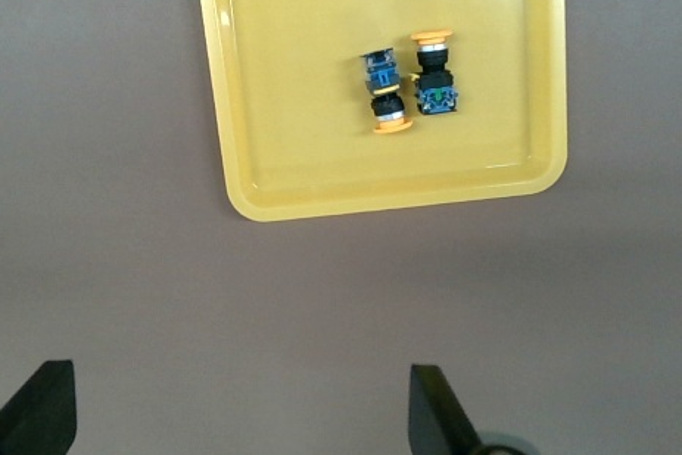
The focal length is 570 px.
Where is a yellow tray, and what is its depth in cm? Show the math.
Location: (296, 6)
Edges: (213, 86), (564, 47)
Span in the image = sqrt((564 - 213)**2 + (86 - 47)**2) = 353 px
Actual span ~ 33.4 cm
Depth = focal length * actual span / span in the image = 570 * 33.4 / 353 = 53.9 cm
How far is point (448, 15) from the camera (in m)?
0.55
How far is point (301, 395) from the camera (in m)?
0.64
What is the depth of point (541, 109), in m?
0.56
